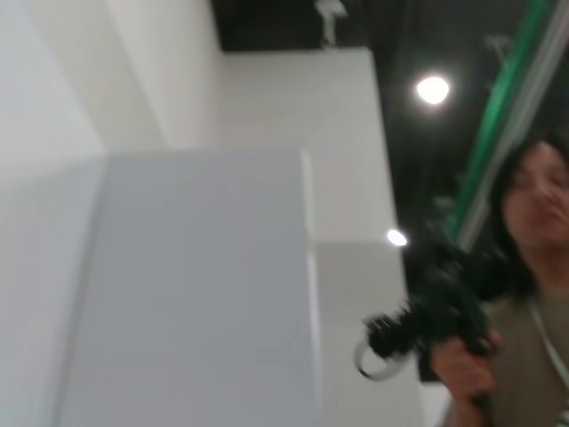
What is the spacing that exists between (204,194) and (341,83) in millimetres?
1807

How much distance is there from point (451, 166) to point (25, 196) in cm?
454.0

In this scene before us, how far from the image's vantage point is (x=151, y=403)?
2.595 feet

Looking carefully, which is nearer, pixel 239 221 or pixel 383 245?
pixel 239 221

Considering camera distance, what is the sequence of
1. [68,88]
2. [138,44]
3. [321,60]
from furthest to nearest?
[321,60], [138,44], [68,88]

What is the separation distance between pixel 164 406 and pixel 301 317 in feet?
0.789

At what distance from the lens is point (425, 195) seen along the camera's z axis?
5.265 metres

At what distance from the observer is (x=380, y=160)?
237.0cm

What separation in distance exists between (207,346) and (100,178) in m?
0.415

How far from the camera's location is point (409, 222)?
5680mm

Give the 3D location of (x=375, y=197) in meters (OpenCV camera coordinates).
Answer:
(0.405, -0.076, 2.260)

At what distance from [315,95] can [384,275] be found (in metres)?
1.005

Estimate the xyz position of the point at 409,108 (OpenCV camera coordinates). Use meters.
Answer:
(1.050, -0.869, 4.367)

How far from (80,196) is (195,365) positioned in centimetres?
36.2

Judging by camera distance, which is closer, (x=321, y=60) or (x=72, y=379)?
(x=72, y=379)

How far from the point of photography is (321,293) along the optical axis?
204.4 cm

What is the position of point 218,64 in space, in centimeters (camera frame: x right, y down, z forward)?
(-29.4, -74.0, 264.9)

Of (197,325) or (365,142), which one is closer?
(197,325)

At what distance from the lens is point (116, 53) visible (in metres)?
1.236

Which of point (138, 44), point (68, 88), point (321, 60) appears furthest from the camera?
point (321, 60)

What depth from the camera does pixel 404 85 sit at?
420.1 centimetres

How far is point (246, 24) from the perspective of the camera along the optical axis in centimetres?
271.1

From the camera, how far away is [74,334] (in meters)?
0.866
